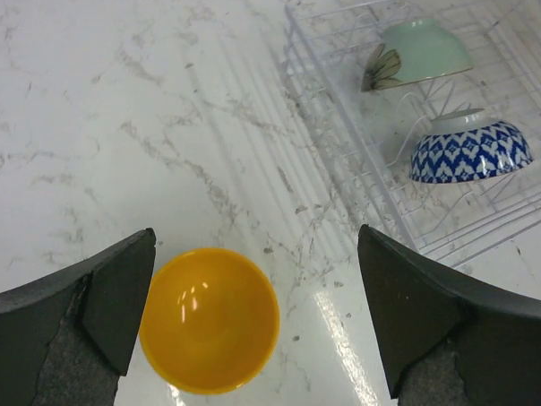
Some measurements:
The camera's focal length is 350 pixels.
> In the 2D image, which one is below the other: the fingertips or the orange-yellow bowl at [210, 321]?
the orange-yellow bowl at [210, 321]
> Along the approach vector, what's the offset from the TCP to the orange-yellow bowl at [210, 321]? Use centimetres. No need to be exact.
about 3 cm
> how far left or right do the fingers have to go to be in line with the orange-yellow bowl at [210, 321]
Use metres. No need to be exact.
0.04 m left
